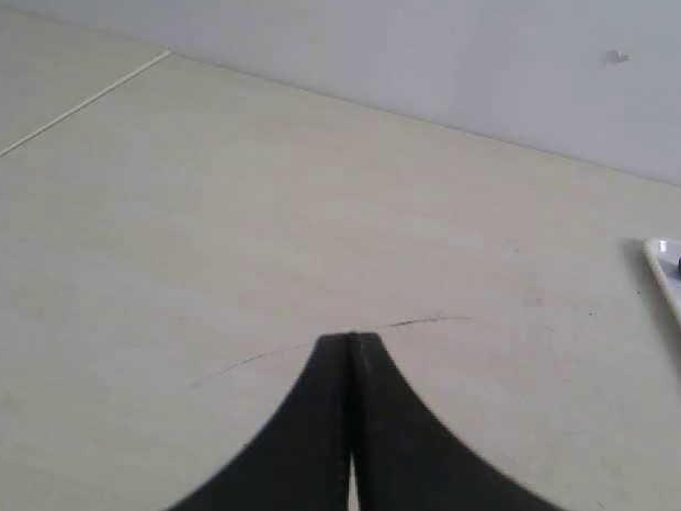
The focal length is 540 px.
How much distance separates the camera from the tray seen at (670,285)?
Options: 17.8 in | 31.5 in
17.8 in
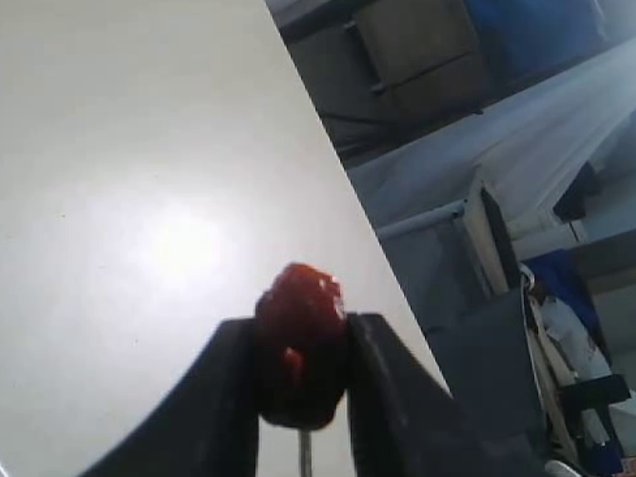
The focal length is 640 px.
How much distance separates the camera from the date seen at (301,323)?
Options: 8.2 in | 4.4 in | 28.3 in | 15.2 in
4.4 in
